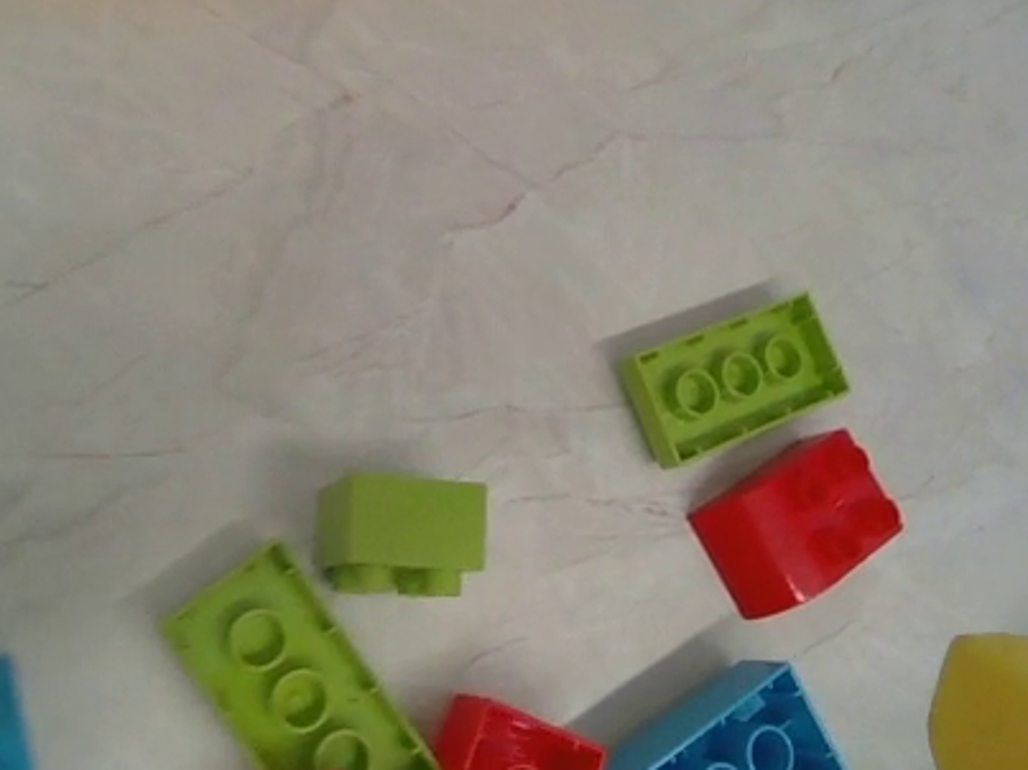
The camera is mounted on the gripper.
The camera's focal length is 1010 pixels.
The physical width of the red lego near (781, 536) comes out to 3 cm.
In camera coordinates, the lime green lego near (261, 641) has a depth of 22 cm.
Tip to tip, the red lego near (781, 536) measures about 5 cm.
